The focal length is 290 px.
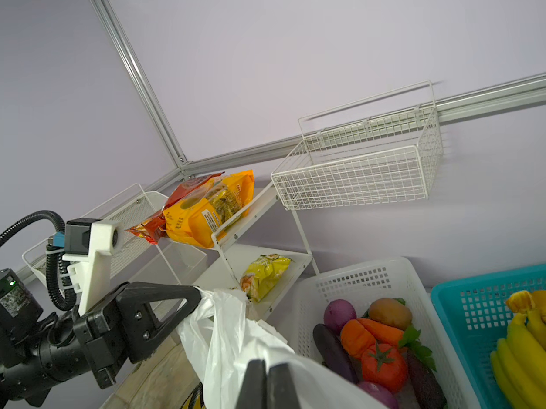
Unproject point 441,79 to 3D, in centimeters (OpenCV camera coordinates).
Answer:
(27.4, -19.1, 48.8)

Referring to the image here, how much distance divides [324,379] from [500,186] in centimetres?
59.3

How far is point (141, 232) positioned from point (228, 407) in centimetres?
57.9

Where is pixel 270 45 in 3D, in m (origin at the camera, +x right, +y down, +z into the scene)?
(-0.007, -0.307, 0.608)

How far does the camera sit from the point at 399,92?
52.9 centimetres

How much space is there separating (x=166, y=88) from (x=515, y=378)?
946mm

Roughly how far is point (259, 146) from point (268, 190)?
161 mm

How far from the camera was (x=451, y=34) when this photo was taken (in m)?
0.45

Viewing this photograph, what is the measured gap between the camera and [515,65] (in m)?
0.44

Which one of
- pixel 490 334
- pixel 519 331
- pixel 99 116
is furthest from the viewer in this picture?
pixel 99 116

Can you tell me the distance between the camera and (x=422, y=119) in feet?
1.69

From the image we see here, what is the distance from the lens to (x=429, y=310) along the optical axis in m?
0.52

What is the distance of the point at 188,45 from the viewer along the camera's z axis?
2.364 feet

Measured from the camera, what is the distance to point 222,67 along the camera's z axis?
27.55 inches

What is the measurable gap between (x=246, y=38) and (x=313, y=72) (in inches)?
6.58

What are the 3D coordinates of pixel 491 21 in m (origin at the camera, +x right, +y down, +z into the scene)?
(0.308, -0.242, 0.425)

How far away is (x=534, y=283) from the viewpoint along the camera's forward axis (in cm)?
51.3

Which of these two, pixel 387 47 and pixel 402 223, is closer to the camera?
pixel 387 47

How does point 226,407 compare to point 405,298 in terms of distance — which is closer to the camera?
point 226,407

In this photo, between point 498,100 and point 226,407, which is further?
point 498,100

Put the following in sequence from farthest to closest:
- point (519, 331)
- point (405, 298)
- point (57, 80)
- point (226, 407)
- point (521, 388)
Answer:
point (57, 80), point (405, 298), point (519, 331), point (521, 388), point (226, 407)

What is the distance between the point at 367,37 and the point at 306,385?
552 millimetres

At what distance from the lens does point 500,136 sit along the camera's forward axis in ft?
1.62
